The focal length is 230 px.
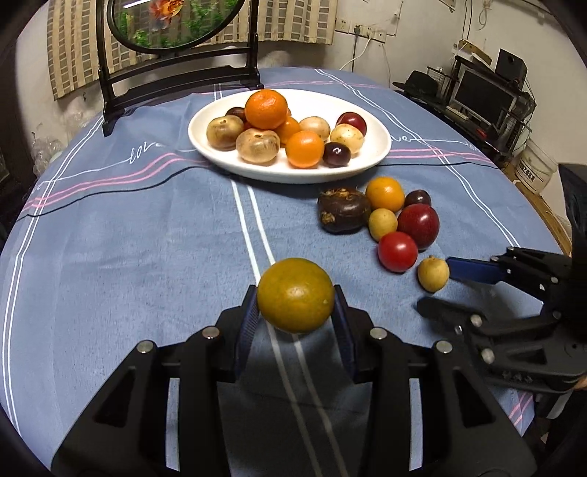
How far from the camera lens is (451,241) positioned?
188 millimetres

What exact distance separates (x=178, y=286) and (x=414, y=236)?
0.182 metres

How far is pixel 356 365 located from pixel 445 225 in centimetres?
20.2

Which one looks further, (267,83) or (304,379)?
(267,83)

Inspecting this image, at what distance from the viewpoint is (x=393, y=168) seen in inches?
10.00

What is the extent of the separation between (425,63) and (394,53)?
0.290 metres

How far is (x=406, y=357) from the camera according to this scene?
0.199 feet

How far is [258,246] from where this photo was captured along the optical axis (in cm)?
17.1

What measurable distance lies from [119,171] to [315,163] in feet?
0.800

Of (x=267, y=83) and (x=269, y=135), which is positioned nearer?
(x=269, y=135)

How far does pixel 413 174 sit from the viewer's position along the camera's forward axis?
252 mm

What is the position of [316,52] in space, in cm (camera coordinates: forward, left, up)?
(89.7, -12.0, 94.0)

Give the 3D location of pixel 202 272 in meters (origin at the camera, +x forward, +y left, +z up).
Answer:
(0.150, 0.065, -0.028)

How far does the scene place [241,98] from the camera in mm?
307

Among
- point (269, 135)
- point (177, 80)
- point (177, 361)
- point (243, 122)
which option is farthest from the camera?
point (177, 80)

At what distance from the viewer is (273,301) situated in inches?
3.87

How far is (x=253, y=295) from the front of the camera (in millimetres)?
107

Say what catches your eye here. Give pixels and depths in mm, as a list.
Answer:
- blue striped tablecloth (128,257): 149 mm
